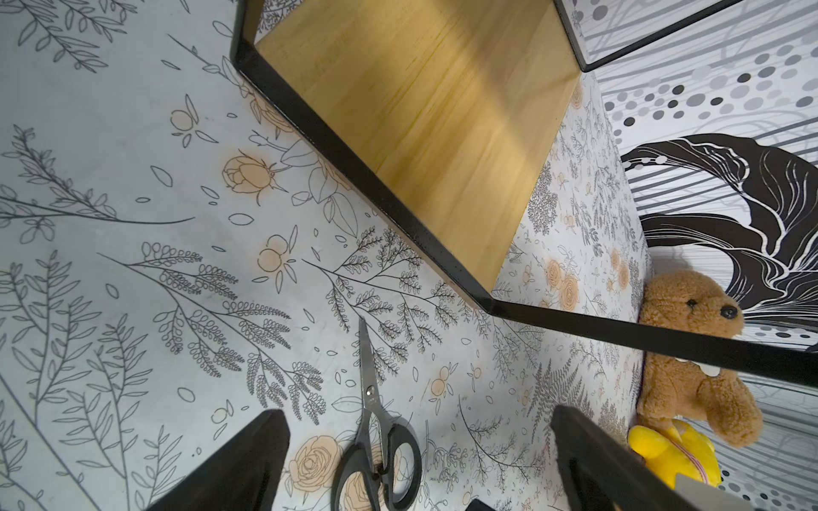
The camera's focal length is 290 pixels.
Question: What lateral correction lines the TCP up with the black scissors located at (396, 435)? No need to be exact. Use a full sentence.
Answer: With respect to the gripper tips, the lateral displacement of the black scissors located at (396, 435) is 1 centimeter to the left.

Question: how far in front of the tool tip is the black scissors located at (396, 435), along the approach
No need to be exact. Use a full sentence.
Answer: Ignoring sideways offset, the black scissors located at (396, 435) is ahead of the fingertips along the gripper's axis by 5 centimeters.

